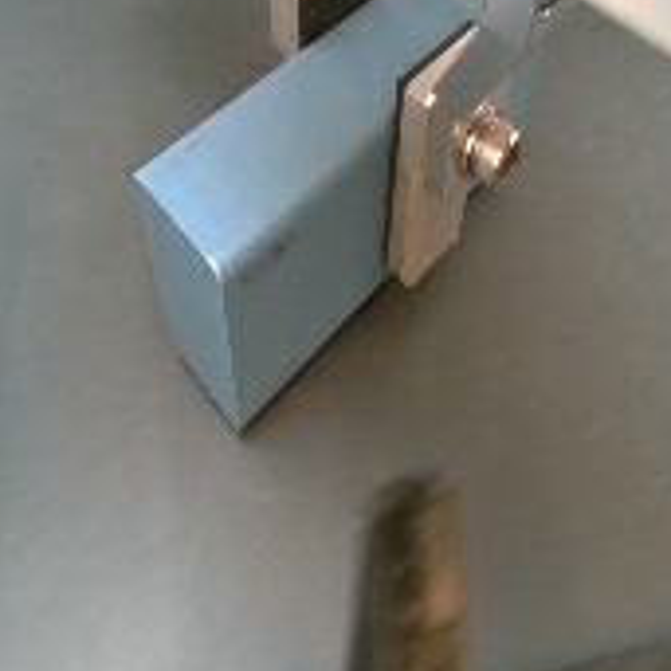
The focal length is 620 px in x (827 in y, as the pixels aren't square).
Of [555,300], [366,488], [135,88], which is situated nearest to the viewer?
[366,488]

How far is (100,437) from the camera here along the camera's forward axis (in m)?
0.13

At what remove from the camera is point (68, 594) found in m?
0.12

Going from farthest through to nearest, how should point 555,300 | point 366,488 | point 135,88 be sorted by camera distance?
point 135,88
point 555,300
point 366,488

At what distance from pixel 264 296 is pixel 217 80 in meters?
0.09

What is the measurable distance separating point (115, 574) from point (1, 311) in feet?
0.20

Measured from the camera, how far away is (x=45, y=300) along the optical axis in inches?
5.78

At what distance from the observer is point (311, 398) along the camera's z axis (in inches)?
5.41

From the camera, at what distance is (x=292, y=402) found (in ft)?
0.45

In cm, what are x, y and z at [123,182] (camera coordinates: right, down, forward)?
(-5.7, -3.1, 16.5)

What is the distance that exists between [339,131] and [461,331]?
0.05 metres

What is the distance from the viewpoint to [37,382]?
0.448ft

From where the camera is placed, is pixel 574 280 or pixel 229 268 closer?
pixel 229 268

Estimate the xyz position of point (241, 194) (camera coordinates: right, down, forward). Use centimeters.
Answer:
(-1.7, -2.0, 11.3)

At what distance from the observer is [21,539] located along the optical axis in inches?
4.75

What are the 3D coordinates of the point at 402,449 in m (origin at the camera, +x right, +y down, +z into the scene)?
(0.014, 0.018, 0.132)

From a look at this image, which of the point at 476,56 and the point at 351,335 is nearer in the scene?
the point at 476,56

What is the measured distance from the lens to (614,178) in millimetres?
172

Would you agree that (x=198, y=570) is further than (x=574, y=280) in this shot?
No

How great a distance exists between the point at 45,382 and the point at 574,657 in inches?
4.63

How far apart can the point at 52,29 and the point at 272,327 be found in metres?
0.13

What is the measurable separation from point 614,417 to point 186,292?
0.313 feet

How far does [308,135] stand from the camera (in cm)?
12.1
